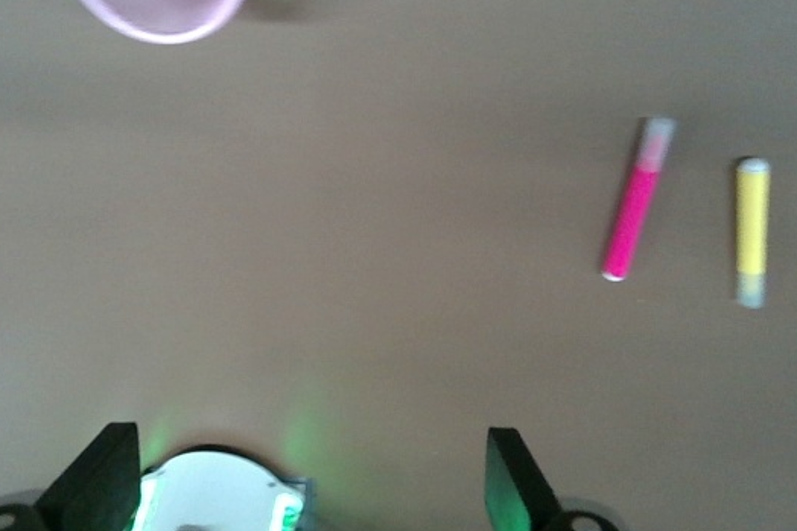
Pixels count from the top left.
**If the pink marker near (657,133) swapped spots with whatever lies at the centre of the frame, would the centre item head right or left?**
right

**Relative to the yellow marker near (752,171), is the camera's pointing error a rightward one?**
no

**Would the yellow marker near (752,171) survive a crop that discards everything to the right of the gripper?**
no

